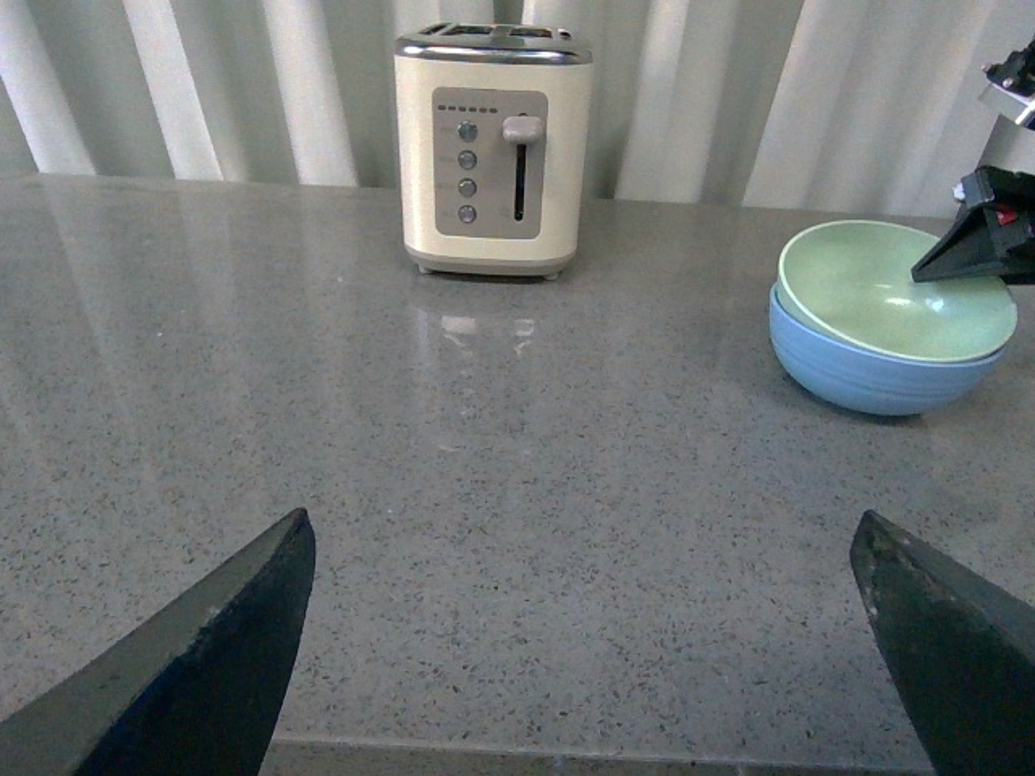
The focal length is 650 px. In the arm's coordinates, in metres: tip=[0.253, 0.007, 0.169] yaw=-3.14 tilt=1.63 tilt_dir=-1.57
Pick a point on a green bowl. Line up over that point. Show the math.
Green bowl: at (846, 282)
Spot straight below the gripper: below the picture
Gap right in the picture ≈ 0.221 m
Gap up in the picture ≈ 0.351 m
Picture right, in the arm's axes = (cos(yaw), sin(yaw)) = (cos(-3.14), sin(-3.14)) = (-1.000, -0.002)
Picture up, in the arm's axes = (-sin(yaw), cos(yaw)) = (0.002, -1.000)
Move = gap right · picture right + gap up · picture up = 0.221 · (-1.000, -0.002) + 0.351 · (0.002, -1.000) = (-0.220, -0.351) m
New position = tip + move = (0.253, 0.007) + (-0.220, -0.351) = (0.033, -0.344) m
Length of the move = √((-0.220)² + (-0.351)²) = 0.414 m
Lined up already (within 0.02 m)? 0.414 ≥ 0.02, so no
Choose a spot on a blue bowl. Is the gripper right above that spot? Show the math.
Blue bowl: at (857, 379)
Spot straight below the gripper: below the picture
Gap right in the picture ≈ 0.187 m
Gap up in the picture ≈ 0.249 m
Picture right, in the arm's axes = (cos(yaw), sin(yaw)) = (cos(-3.14), sin(-3.14)) = (-1.000, -0.002)
Picture up, in the arm's axes = (-sin(yaw), cos(yaw)) = (0.002, -1.000)
Move = gap right · picture right + gap up · picture up = 0.187 · (-1.000, -0.002) + 0.249 · (0.002, -1.000) = (-0.187, -0.249) m
New position = tip + move = (0.253, 0.007) + (-0.187, -0.249) = (0.066, -0.242) m
Length of the move = √((-0.187)² + (-0.249)²) = 0.311 m
Lined up (within 0.02 m)? 0.311 ≥ 0.02, so no
